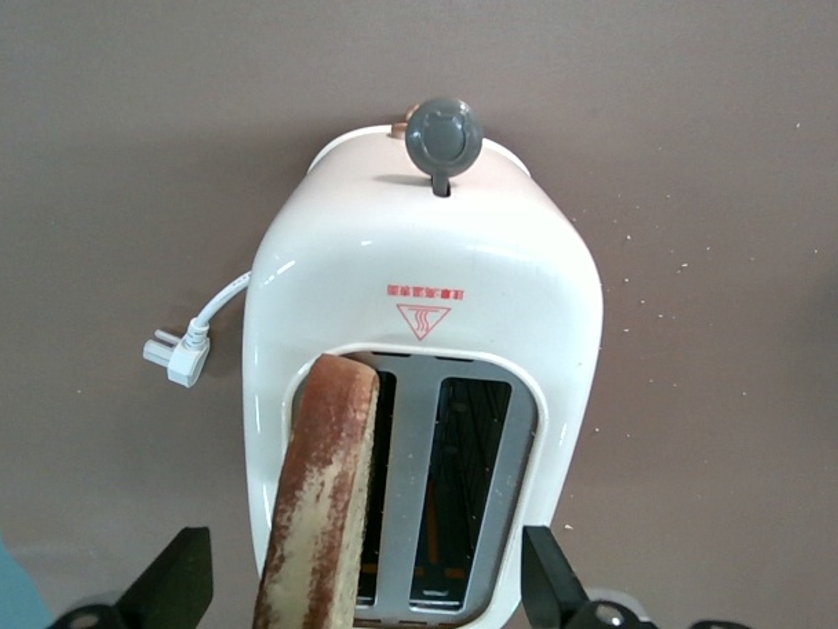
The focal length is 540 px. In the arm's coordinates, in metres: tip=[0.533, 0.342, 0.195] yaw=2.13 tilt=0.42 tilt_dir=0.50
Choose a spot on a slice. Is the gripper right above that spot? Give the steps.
Slice: at (303, 617)
Spot straight below the gripper: (370, 515)
Error right in the picture ~ -0.011 m
Error up in the picture ~ 0.020 m (measured in the arm's xy plane; from this camera angle, the point appears below the landing spot)
Picture right, in the arm's axes = (cos(yaw), sin(yaw)) = (cos(2.13), sin(2.13)) = (-0.531, 0.848)
Picture up, in the arm's axes = (-sin(yaw), cos(yaw)) = (-0.848, -0.531)
Move = error right * picture right + error up * picture up = -0.011 * (-0.531, 0.848) + 0.020 * (-0.848, -0.531) = (-0.011, -0.020) m
New position = tip + move = (0.533, 0.342) + (-0.011, -0.020) = (0.522, 0.322) m
Distance to move = sqrt((-0.011)**2 + (-0.020)**2) = 0.023 m
Lined up (within 0.02 m)? 0.023 >= 0.02, so no
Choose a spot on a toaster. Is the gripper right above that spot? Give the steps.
Toaster: at (416, 258)
Spot straight below the gripper: (370, 515)
Error right in the picture ~ 0.016 m
Error up in the picture ~ 0.076 m
Picture right, in the arm's axes = (cos(yaw), sin(yaw)) = (cos(2.13), sin(2.13)) = (-0.531, 0.848)
Picture up, in the arm's axes = (-sin(yaw), cos(yaw)) = (-0.848, -0.531)
Move = error right * picture right + error up * picture up = 0.016 * (-0.531, 0.848) + 0.076 * (-0.848, -0.531) = (-0.073, -0.027) m
New position = tip + move = (0.533, 0.342) + (-0.073, -0.027) = (0.460, 0.315) m
Distance to move = sqrt((-0.073)**2 + (-0.027)**2) = 0.078 m
Lined up (within 0.02 m)? 0.078 >= 0.02, so no
